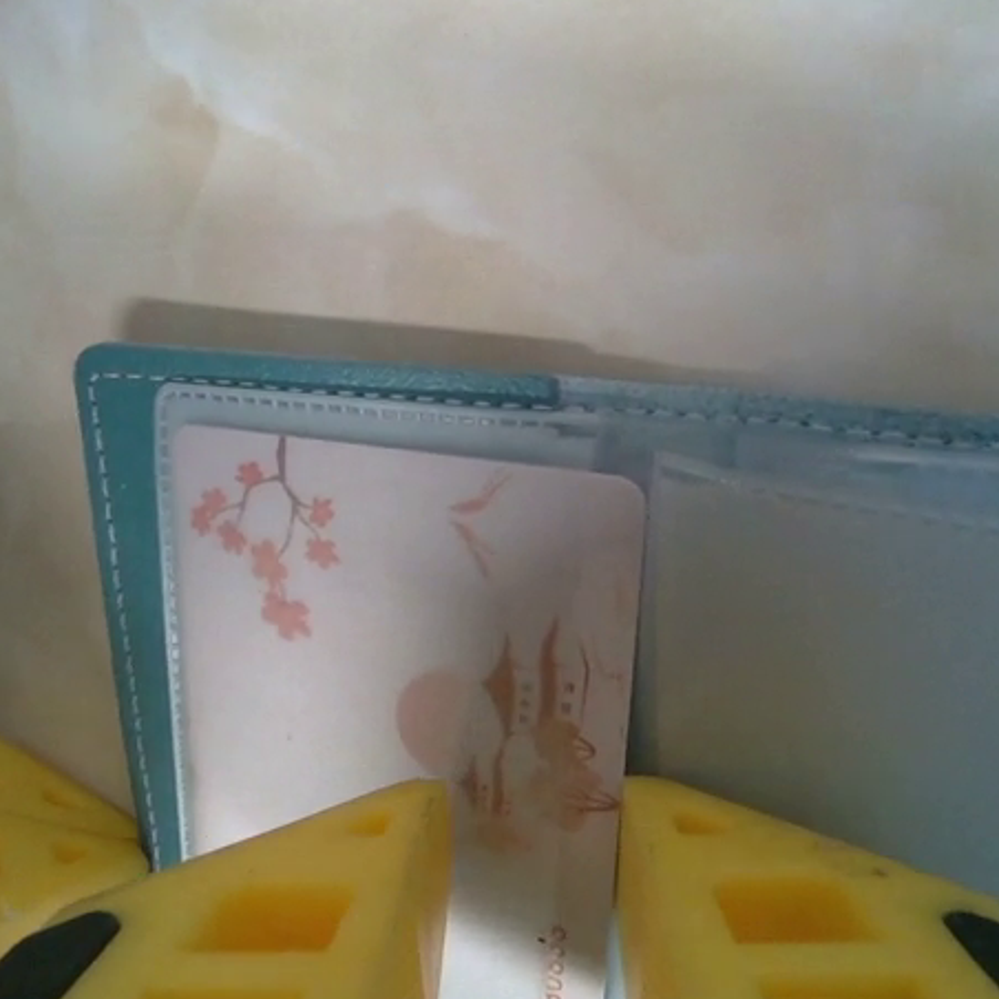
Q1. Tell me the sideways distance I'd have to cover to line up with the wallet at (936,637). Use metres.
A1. right: 0.038

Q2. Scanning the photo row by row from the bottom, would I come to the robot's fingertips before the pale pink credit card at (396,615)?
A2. yes

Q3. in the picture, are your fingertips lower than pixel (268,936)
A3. no

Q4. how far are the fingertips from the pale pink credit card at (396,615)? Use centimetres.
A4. 2.7

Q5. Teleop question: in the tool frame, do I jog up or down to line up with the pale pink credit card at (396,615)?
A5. up

